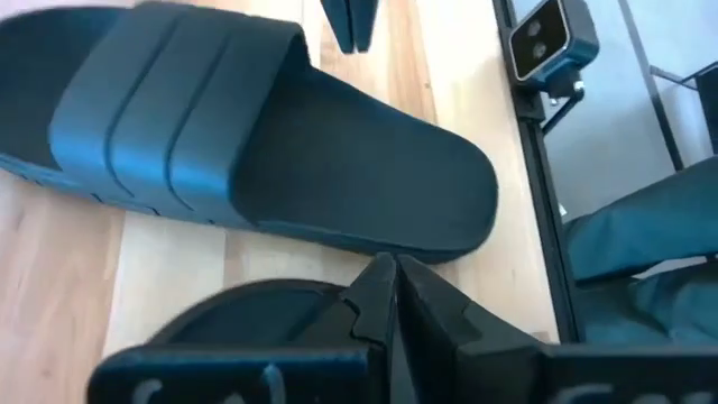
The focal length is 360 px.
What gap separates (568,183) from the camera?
3.511 feet

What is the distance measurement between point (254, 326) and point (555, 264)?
21.1cm

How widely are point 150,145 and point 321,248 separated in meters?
0.103

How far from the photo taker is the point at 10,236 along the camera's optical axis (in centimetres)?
16.1

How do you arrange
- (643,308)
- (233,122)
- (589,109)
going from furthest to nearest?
(589,109)
(643,308)
(233,122)

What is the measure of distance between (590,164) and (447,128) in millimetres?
1079

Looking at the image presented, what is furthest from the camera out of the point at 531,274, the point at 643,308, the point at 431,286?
the point at 643,308

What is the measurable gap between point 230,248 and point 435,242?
11.2 cm

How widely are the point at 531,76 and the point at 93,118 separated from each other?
10.19 inches

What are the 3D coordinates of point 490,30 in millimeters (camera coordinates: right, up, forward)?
(117, 159, 328)

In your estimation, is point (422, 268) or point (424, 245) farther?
point (424, 245)

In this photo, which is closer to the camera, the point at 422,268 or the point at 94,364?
the point at 422,268

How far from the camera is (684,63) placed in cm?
145.8

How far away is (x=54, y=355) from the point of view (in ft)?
0.503

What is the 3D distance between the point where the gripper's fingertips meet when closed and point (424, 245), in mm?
98

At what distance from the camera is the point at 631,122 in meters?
1.264

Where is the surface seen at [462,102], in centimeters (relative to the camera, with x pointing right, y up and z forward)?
(7.9, 8.1, 28.6)

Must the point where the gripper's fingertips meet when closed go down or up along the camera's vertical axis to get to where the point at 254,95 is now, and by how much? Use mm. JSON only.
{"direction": "up", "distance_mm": 65}

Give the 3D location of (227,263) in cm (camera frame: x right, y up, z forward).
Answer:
(-7.0, -3.0, 18.9)

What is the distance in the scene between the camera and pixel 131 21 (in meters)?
0.154

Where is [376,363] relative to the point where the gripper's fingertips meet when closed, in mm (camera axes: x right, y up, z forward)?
(-9, 3, -71)

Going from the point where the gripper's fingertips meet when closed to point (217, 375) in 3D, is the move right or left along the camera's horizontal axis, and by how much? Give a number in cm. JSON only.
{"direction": "left", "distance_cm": 2.4}

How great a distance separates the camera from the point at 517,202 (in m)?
0.271

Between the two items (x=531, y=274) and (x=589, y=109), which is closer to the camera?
(x=531, y=274)

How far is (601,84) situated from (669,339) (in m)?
0.919

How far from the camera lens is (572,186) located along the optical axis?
1.070 meters

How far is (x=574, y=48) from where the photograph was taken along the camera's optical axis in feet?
0.730
